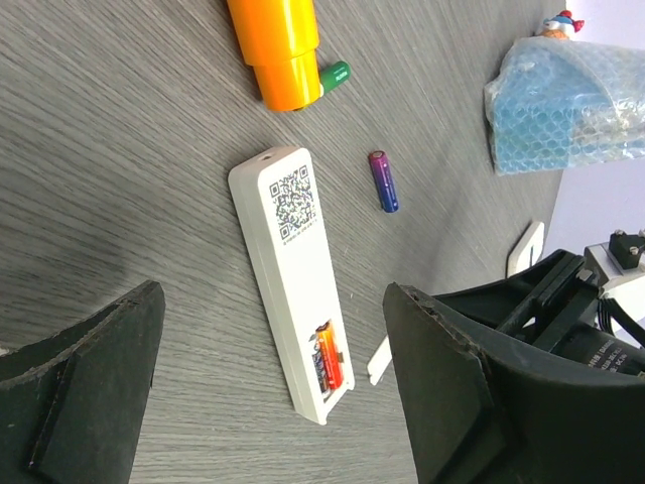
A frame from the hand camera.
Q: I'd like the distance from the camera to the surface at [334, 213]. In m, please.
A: 0.252 m
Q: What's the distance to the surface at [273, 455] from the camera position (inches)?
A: 9.5 in
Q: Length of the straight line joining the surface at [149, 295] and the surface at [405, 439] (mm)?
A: 342 mm
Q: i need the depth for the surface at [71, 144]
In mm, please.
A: 129 mm
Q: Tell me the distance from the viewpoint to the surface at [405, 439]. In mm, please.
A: 401 mm
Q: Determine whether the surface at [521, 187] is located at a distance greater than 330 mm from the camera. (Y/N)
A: Y
